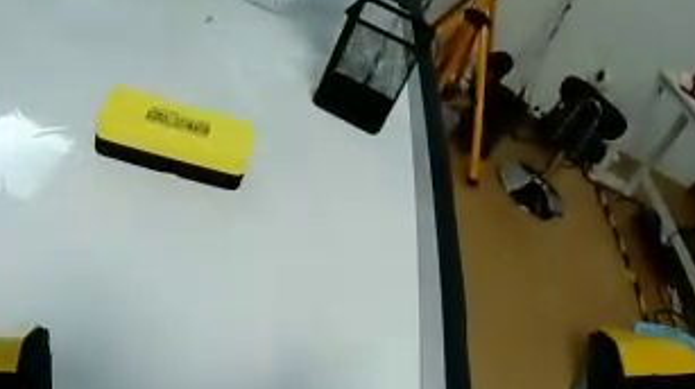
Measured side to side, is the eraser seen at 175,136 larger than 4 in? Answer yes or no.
No
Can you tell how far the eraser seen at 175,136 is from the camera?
31.2 cm
